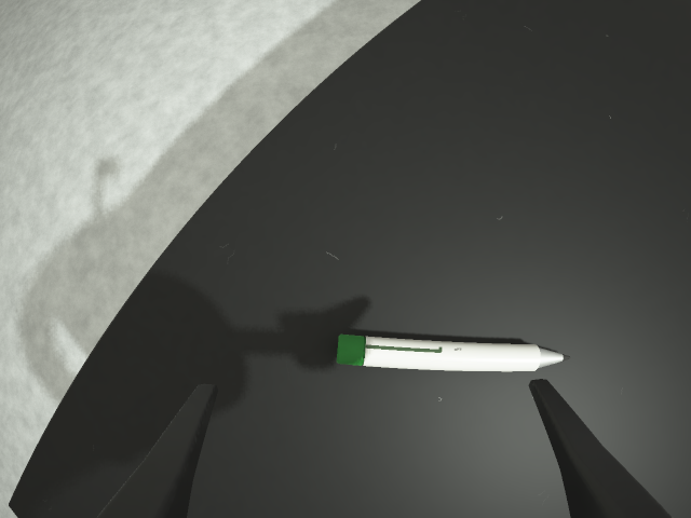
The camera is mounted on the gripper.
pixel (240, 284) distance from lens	20 cm
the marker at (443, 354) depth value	18 cm
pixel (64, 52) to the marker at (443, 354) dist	173 cm
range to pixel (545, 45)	23 cm
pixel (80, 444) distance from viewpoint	18 cm
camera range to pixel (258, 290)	20 cm
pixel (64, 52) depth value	102 cm
